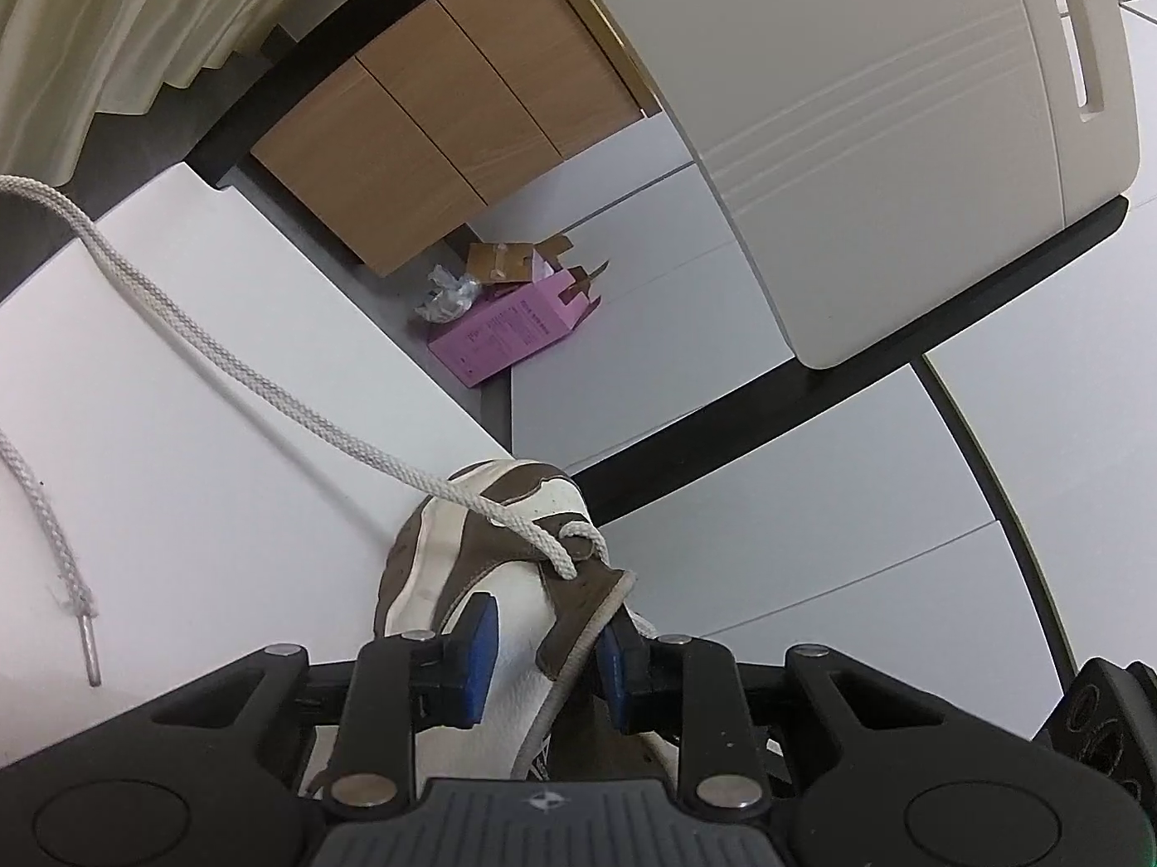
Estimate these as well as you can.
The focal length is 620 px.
Left or right: which way does the shoelace travel to reach the pink box @ 504,329 in this shot?
Answer: Right
The shoelace is fixed. To meet it, should the pink box @ 504,329 go farther from the camera or closer to the camera? Reply with one of those two words.
Answer: Closer
